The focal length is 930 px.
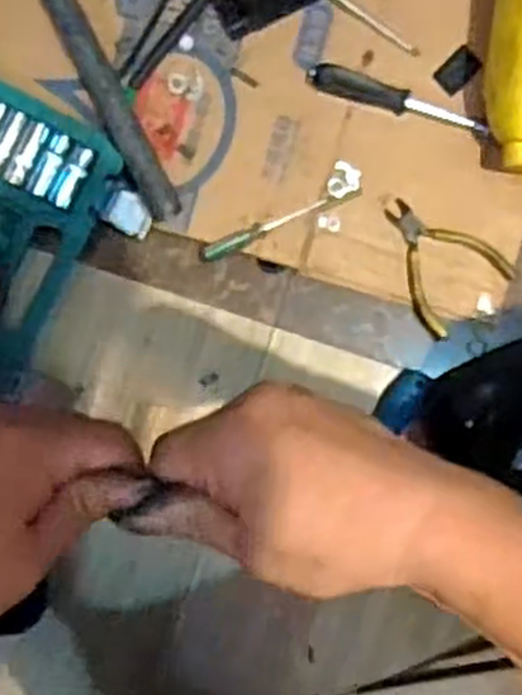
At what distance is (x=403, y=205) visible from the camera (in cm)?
78.2

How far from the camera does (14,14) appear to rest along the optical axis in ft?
2.634

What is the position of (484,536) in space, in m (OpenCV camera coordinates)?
(0.078, 0.065, 0.315)

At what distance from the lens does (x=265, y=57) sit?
79.4 centimetres

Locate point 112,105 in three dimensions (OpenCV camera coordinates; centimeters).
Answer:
(-11.8, -19.3, 76.8)

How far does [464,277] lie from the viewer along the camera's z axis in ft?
2.560

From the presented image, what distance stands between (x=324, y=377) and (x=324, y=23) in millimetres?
295

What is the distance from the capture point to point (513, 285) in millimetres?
786

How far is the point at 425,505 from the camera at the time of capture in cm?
32.1

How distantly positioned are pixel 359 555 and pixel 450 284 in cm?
48.9

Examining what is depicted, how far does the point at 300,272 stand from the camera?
79.0 cm

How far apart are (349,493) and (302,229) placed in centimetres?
48.3

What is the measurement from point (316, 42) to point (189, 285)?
0.229 meters

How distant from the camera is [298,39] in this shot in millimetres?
792

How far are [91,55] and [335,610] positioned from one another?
0.499 metres

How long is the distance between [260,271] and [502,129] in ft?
0.739

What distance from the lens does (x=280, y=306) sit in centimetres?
79.7

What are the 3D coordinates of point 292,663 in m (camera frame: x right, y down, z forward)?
(0.026, 0.268, 0.773)
